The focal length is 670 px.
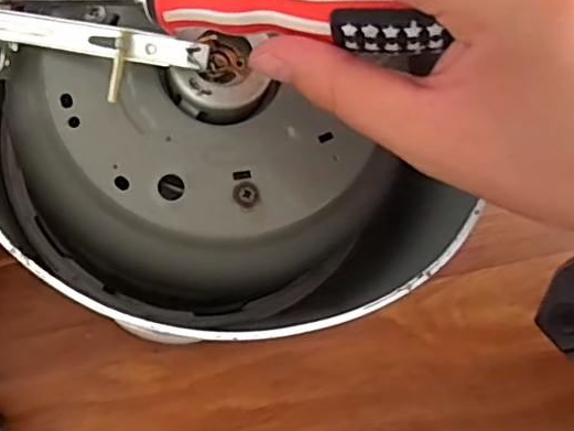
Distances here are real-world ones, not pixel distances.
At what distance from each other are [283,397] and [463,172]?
198 millimetres

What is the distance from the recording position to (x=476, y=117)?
18.9 cm

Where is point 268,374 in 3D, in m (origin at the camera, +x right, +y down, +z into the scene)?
(-0.012, 0.080, 0.361)

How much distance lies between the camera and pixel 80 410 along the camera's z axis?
0.34m

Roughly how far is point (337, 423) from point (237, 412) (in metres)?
0.05

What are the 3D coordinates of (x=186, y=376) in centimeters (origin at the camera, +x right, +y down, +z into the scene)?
(-5.4, 8.2, 35.5)

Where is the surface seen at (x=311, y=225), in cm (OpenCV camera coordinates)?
(0.8, 0.3, 26.2)

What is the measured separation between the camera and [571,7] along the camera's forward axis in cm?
16.1

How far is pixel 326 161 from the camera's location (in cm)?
26.0

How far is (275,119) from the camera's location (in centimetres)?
25.7

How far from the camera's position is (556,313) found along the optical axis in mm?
283

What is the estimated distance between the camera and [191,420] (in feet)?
1.16

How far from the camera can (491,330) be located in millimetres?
391

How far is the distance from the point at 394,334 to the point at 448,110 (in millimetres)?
214

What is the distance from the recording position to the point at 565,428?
0.39 meters

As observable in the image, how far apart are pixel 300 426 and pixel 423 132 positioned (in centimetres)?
21.2

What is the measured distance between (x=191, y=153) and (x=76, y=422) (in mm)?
174
